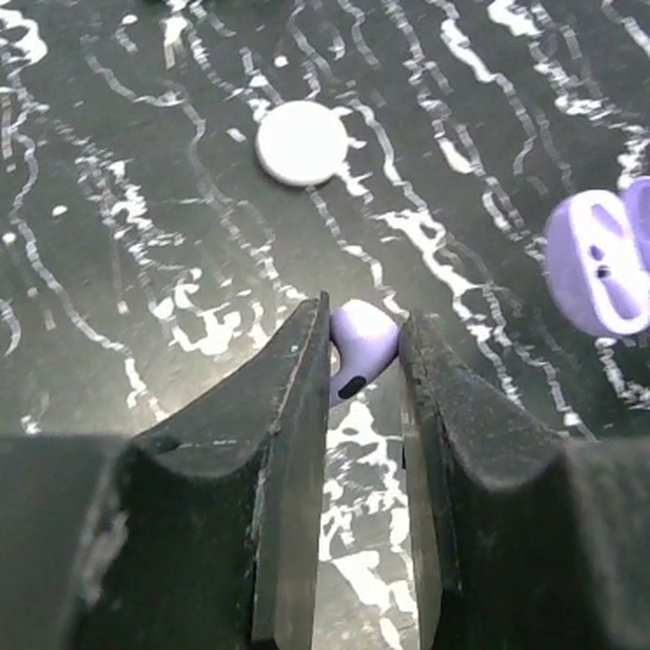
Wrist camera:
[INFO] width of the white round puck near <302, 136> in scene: 5.0 cm
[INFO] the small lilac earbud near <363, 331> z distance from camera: 13.9 cm
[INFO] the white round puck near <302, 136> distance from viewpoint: 38.0 cm
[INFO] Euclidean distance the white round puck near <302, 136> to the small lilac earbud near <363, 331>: 25.5 cm
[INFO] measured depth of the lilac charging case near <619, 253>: 22.0 cm
